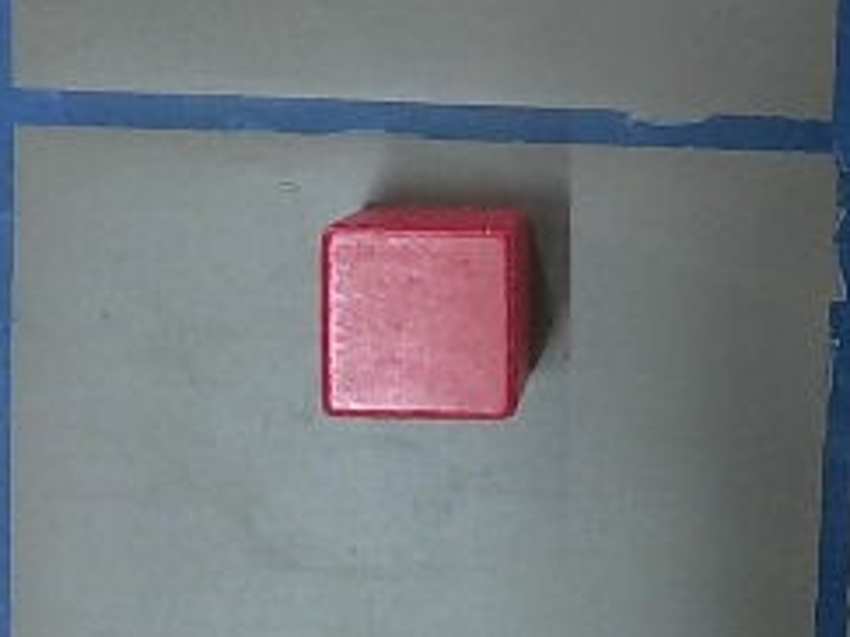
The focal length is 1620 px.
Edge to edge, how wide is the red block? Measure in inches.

Approx. 2 in.

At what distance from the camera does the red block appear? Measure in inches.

Approx. 16 in.

